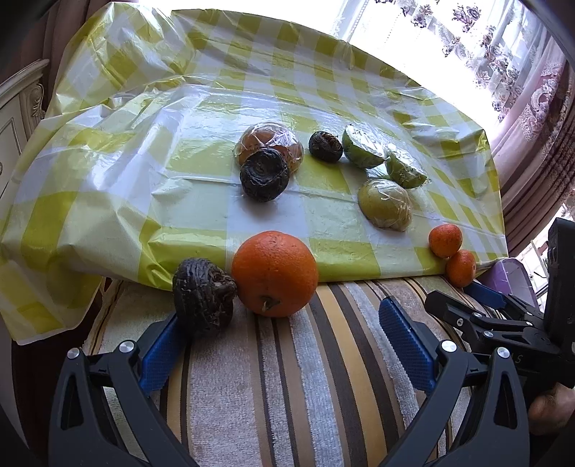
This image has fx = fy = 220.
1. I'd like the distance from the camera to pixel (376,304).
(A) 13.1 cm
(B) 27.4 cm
A
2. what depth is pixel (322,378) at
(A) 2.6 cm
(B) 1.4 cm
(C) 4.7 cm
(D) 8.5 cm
D
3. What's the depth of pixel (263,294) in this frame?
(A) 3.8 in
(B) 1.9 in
A
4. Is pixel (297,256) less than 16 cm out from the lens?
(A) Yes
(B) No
A
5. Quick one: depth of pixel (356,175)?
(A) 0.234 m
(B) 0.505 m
A
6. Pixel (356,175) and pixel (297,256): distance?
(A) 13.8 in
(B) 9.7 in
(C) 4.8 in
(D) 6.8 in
D
